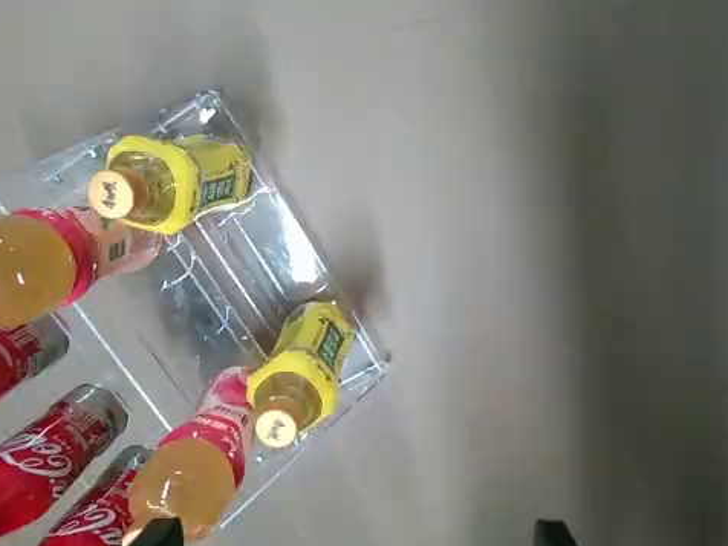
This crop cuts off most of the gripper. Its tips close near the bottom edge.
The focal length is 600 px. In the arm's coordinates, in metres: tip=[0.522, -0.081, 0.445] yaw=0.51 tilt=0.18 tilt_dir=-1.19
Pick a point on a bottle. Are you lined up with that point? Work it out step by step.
Bottle: at (19, 481)
Spot straight below the gripper: (403, 251)
Gap right in the image ≈ -0.232 m
Gap up in the image ≈ -0.097 m
Image right, in the arm's axes = (cos(yaw), sin(yaw)) = (cos(0.51), sin(0.51)) = (0.873, 0.488)
Image up, in the arm's axes = (-sin(yaw), cos(yaw)) = (-0.488, 0.873)
Move = gap right · image right + gap up · image up = -0.232 · (0.873, 0.488) + (-0.097) · (-0.488, 0.873) = (-0.155, -0.198) m
Goal = tip + move = (0.522, -0.081) + (-0.155, -0.198) = (0.367, -0.279) m
Length of the move = √((-0.155)² + (-0.198)²) = 0.251 m
Lined up (within 0.02 m)? 0.251 ≥ 0.02, so no
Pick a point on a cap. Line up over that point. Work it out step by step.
Cap: at (110, 187)
Spot straight below the gripper: (403, 251)
Gap right in the image ≈ -0.169 m
Gap up in the image ≈ 0.076 m
Image right, in the arm's axes = (cos(yaw), sin(yaw)) = (cos(0.51), sin(0.51)) = (0.873, 0.488)
Image up, in the arm's axes = (-sin(yaw), cos(yaw)) = (-0.488, 0.873)
Move = gap right · image right + gap up · image up = -0.169 · (0.873, 0.488) + 0.076 · (-0.488, 0.873) = (-0.185, -0.016) m
Goal = tip + move = (0.522, -0.081) + (-0.185, -0.016) = (0.337, -0.097) m
Length of the move = √((-0.185)² + (-0.016)²) = 0.186 m
Lined up to begin with (within 0.02 m)? 0.186 ≥ 0.02, so no
